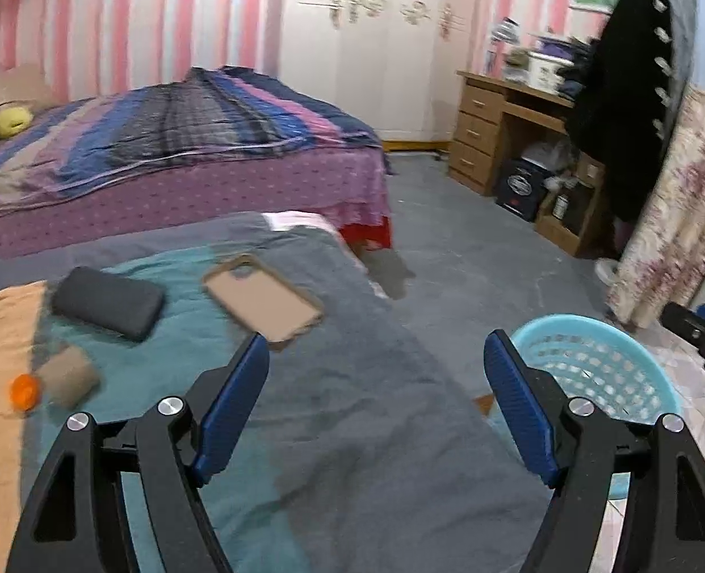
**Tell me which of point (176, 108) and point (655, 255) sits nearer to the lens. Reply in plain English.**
point (655, 255)

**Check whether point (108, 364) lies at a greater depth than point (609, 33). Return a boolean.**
false

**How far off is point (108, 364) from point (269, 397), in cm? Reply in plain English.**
My estimate is 17.4 cm.

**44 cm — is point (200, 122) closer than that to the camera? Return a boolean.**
false

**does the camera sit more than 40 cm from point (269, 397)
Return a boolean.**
false

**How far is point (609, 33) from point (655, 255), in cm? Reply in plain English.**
About 91.5 cm apart.

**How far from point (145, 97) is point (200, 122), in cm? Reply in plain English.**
Roughly 98.9 cm in a straight line.

